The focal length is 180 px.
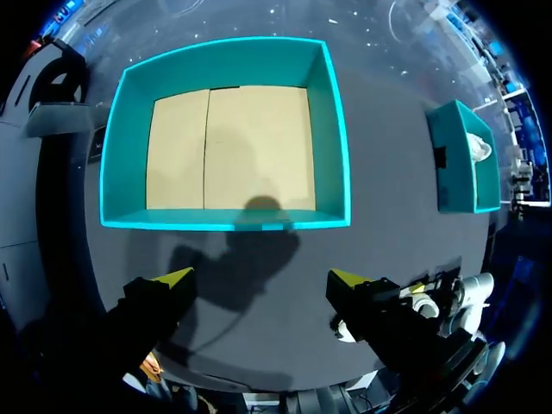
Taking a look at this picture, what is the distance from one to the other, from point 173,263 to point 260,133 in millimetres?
328

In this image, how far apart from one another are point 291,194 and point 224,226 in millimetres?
171

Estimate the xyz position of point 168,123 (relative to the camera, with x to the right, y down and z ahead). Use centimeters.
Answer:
(-22.2, -18.2, 32.9)

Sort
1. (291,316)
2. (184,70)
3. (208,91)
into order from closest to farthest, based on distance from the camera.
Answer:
(184,70) < (208,91) < (291,316)

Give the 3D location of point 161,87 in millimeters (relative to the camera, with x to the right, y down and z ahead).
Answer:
(-234, -258, 282)

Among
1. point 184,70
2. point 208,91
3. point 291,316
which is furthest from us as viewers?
point 291,316

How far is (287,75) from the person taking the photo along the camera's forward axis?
29.5cm

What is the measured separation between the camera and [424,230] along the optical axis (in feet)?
1.184

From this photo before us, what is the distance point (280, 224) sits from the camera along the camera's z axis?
8.10 inches

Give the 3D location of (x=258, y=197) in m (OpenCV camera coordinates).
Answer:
(-0.021, -0.016, 0.340)

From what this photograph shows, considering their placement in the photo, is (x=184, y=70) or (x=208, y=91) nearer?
(x=184, y=70)

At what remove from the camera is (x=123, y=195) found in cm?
25.9

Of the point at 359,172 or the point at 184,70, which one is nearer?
the point at 184,70

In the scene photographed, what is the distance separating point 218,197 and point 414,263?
1.711 ft

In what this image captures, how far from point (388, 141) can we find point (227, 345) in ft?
2.100

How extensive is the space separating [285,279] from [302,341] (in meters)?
0.198

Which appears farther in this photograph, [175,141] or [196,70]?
[175,141]

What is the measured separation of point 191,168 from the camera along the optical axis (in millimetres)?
335

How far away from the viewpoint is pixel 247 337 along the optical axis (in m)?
0.356

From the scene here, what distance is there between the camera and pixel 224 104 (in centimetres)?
33.0

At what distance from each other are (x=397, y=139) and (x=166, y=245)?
59.2 centimetres

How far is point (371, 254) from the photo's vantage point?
35.7cm

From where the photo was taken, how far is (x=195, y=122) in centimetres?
33.0
